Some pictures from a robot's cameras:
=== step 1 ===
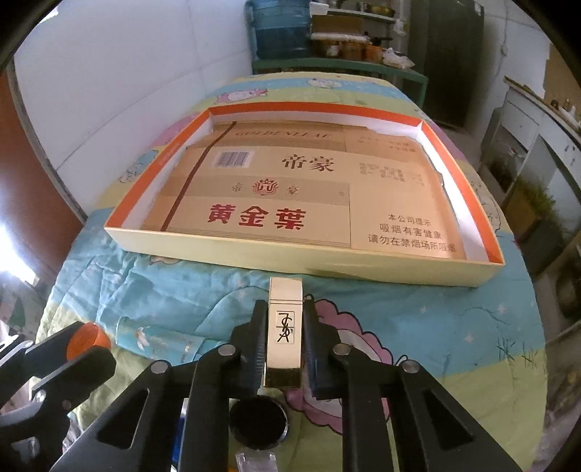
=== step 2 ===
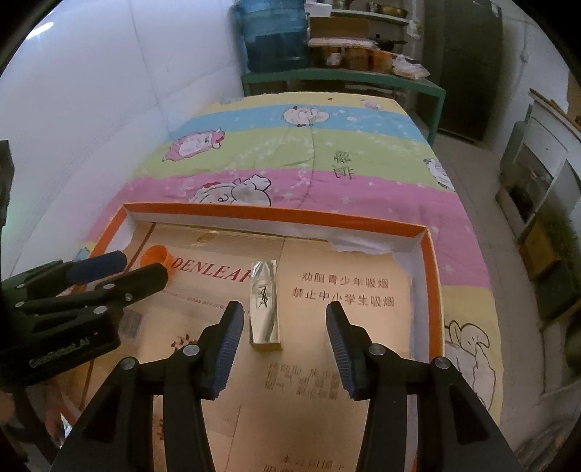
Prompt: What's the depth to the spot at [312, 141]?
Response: About 28.7cm from the camera.

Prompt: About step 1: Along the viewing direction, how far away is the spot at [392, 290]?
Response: I'd say 12.8cm.

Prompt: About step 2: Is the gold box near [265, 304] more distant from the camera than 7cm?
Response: Yes.

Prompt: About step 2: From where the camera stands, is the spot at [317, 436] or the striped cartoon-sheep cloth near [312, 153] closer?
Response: Closer: the spot at [317, 436]

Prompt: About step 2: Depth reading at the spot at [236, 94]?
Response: Estimated at 67.9cm.

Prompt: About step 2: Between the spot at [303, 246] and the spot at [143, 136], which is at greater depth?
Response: The spot at [143, 136], it's more distant.

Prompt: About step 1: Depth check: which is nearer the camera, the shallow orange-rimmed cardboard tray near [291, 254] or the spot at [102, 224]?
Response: The shallow orange-rimmed cardboard tray near [291, 254] is nearer the lens.

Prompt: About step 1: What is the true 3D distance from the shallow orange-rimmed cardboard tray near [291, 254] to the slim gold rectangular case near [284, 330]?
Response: Looks like 4.1cm.

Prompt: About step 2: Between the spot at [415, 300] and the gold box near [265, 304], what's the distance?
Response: Around 10.6cm, point to point.

